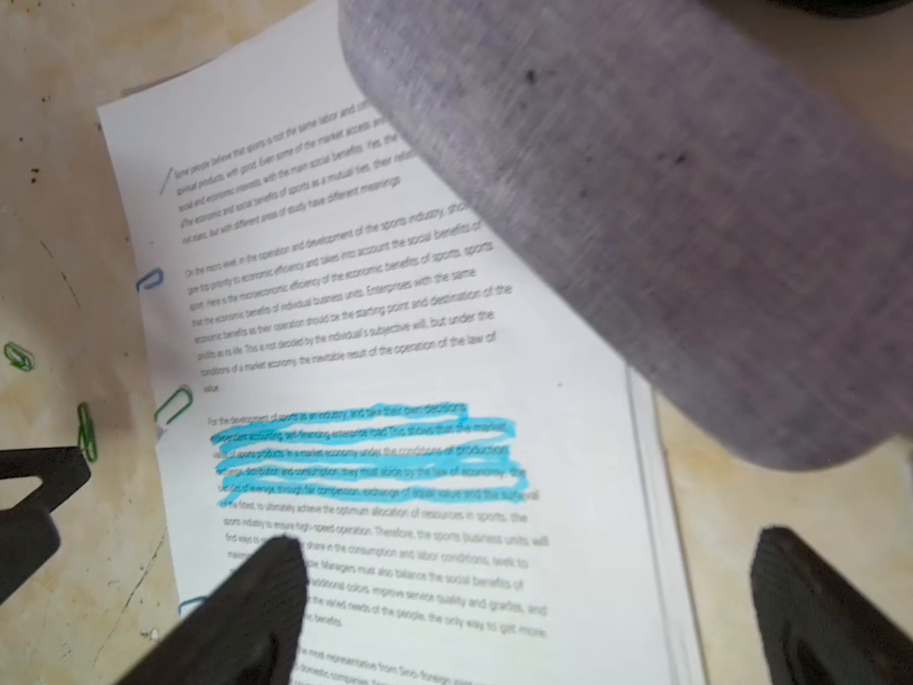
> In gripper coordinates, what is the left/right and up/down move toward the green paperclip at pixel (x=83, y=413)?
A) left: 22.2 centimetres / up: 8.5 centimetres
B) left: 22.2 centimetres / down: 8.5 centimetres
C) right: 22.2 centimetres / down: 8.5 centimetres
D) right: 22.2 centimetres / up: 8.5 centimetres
B
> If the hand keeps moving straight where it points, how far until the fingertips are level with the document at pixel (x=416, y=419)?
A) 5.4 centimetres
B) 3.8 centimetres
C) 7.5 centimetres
C
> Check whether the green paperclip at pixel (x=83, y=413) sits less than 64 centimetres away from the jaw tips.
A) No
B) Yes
B
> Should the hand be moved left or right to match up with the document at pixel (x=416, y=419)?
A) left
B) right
A
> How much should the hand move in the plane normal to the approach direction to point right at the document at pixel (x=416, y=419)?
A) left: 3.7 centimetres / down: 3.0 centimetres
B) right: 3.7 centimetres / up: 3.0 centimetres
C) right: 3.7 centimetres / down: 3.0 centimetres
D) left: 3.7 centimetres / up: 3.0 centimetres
A
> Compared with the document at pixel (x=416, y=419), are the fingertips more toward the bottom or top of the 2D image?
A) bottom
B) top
A
